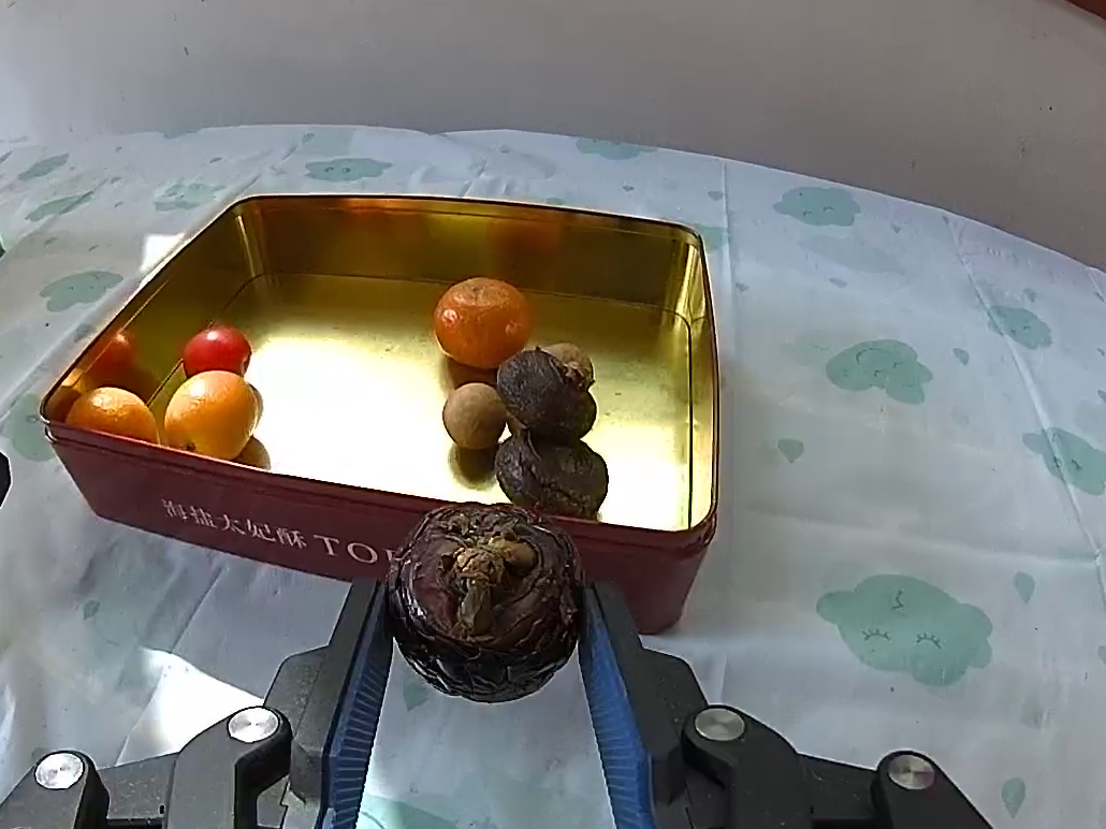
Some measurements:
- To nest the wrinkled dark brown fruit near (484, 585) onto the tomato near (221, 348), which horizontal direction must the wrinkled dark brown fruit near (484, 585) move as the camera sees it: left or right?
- left
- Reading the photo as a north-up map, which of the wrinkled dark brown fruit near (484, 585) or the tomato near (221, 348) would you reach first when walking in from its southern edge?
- the wrinkled dark brown fruit
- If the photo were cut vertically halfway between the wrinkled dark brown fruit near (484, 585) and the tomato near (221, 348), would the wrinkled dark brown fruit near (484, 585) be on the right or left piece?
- right
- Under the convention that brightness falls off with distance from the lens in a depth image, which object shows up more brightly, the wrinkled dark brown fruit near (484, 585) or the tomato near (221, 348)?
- the wrinkled dark brown fruit
